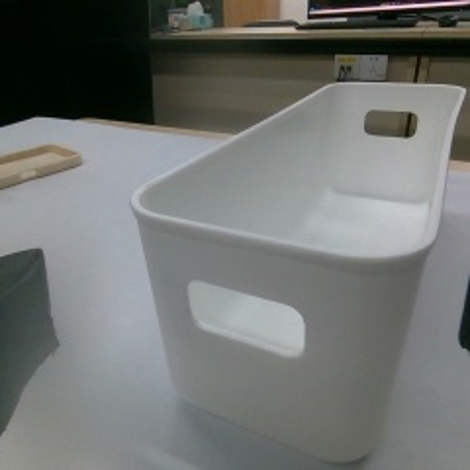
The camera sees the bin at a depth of 4.6 in.
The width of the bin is 3.7 in.
